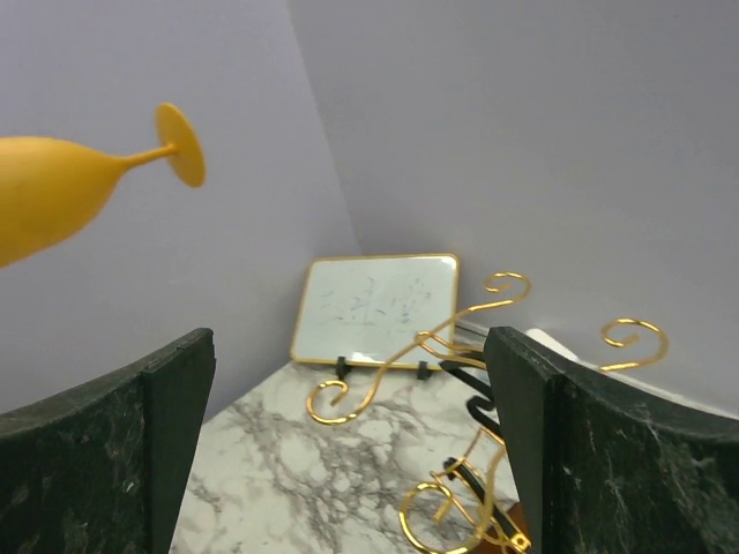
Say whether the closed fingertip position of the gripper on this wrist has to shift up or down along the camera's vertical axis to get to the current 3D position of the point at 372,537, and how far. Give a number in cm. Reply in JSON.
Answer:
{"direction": "down", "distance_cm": 29.0}

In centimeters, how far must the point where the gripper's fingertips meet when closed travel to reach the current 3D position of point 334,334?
68.6

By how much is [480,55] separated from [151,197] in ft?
1.687

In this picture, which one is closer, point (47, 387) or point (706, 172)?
point (706, 172)

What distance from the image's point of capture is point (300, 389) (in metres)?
0.801

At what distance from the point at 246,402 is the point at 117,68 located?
0.557 m

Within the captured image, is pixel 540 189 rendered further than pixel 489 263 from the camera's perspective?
No

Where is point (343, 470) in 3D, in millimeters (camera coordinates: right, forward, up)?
(-39, 633, -267)

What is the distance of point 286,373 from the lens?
85.0cm

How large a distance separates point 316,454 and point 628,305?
488 millimetres

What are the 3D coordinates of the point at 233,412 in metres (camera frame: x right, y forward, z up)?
(-0.240, 0.789, -0.232)

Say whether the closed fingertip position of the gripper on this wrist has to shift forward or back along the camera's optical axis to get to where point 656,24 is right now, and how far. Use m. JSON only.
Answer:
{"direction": "forward", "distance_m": 0.295}

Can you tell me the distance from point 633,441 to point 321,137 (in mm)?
875

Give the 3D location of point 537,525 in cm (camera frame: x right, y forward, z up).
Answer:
(4.0, 10.8, -5.9)

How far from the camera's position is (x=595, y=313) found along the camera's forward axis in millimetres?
662

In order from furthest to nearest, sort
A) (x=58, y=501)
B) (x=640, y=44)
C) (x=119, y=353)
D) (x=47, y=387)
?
(x=119, y=353), (x=47, y=387), (x=640, y=44), (x=58, y=501)

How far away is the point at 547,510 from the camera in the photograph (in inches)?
3.98

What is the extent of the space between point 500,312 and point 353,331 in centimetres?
26.1

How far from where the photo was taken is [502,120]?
0.613m

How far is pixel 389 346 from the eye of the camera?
778mm

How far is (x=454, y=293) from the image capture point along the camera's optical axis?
0.780m

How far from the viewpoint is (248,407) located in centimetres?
78.8

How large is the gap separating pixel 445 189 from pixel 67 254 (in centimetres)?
56.9

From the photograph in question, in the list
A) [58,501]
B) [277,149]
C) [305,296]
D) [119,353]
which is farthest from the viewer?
[305,296]

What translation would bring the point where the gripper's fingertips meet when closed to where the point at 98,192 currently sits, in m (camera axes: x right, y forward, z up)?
(-0.199, 0.190, 0.084)

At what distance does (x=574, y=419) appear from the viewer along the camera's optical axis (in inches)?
3.44

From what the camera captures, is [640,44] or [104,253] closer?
[640,44]
